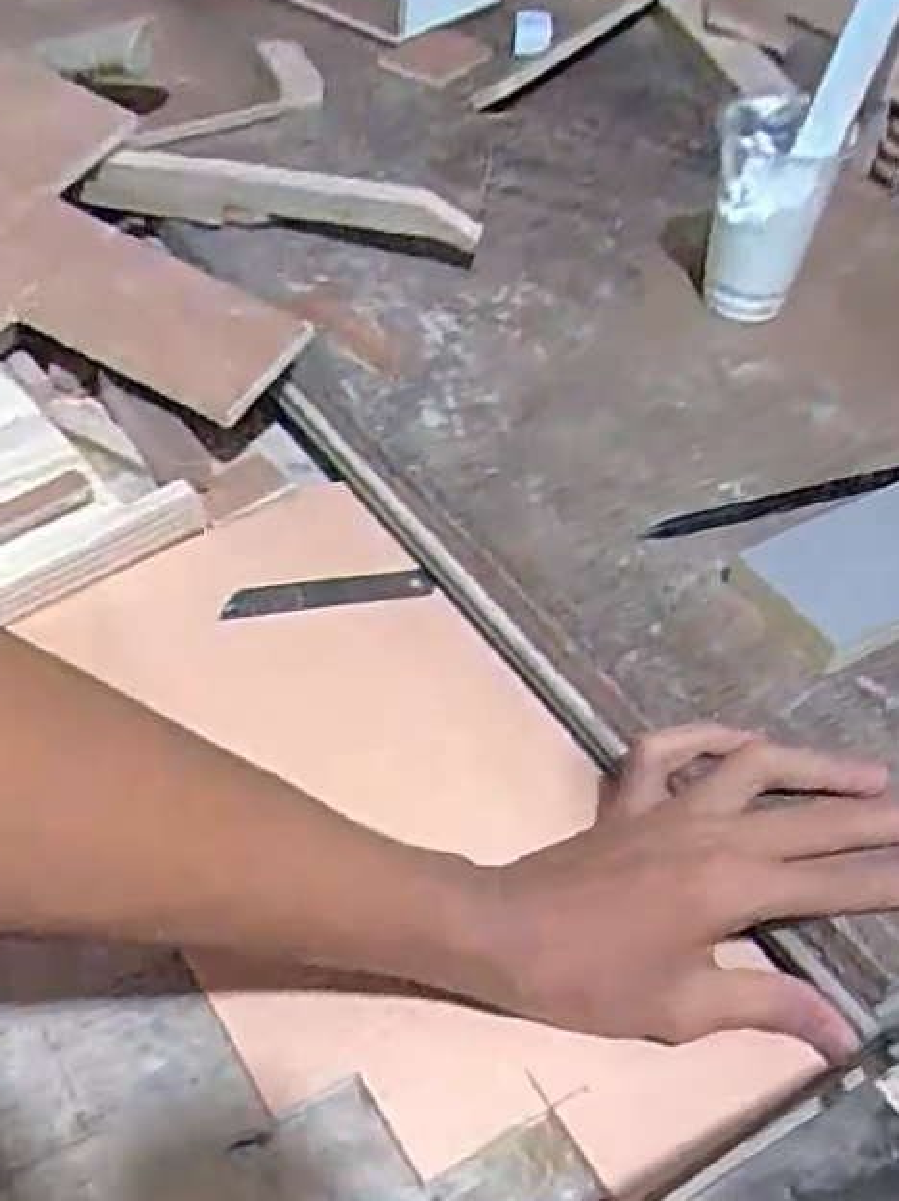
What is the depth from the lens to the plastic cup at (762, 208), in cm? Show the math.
Opposite edges: (785, 94), (761, 323)
Physical span across the view ≈ 12.1 cm
Apparent span = √((785 − 761)² + (323 − 94)²) = 230 px
Focal length ≈ 1130 px
Distance from the camera = focal length × physical span ÷ apparent span = 1130 × 12.1 ÷ 230 = 59.4 cm
